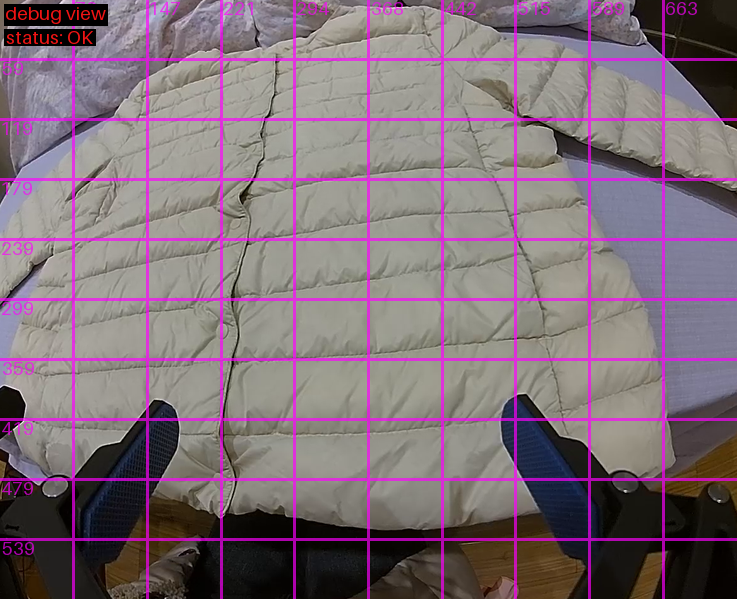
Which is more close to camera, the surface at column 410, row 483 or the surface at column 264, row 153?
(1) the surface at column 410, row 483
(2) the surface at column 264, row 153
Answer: (1)
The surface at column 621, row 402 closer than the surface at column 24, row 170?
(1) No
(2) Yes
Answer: (2)
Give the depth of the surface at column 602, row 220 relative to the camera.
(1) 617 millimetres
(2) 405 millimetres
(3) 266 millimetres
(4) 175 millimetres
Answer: (3)
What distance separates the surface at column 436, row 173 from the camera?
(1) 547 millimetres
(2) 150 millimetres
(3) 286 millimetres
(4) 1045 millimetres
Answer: (3)
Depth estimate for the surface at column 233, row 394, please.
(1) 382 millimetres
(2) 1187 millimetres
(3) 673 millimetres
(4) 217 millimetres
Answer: (4)
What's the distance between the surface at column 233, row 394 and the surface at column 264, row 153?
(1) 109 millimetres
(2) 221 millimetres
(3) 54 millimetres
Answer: (2)
